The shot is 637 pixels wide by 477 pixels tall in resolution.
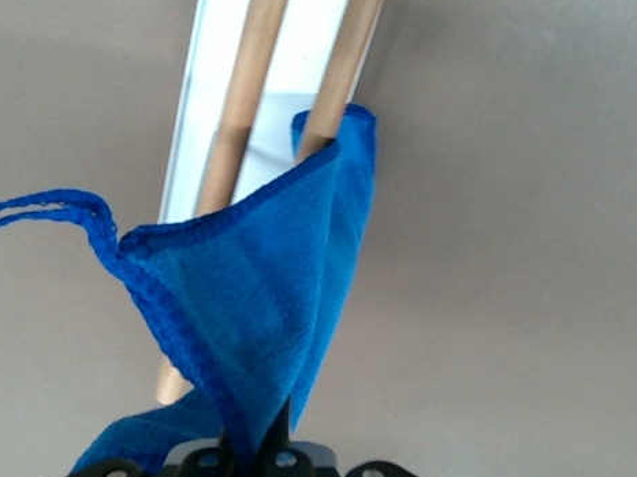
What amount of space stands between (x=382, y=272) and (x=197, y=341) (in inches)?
12.03

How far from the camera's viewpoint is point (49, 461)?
1.644 feet

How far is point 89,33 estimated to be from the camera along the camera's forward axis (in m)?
0.319

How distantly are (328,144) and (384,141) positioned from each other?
12.8 cm

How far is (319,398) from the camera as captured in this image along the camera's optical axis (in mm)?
491

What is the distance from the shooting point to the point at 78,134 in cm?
34.8

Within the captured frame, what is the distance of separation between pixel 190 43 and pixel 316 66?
0.080 m

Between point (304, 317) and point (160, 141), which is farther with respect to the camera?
point (160, 141)

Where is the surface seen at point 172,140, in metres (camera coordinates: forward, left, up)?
(0.357, 0.099, 0.067)

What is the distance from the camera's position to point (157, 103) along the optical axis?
0.344m

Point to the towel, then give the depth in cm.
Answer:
(248, 302), 14.7 cm

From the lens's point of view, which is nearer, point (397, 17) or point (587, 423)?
point (397, 17)

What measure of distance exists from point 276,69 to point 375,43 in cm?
6.5

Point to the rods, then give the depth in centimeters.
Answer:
(261, 44), 20.7 centimeters

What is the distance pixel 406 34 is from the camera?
338mm

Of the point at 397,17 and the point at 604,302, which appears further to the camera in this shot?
the point at 604,302

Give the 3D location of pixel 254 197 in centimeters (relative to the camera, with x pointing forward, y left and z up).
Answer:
(17.0, 2.1, 1.3)

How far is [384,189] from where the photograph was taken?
0.390 m

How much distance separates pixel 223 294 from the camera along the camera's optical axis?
144 millimetres
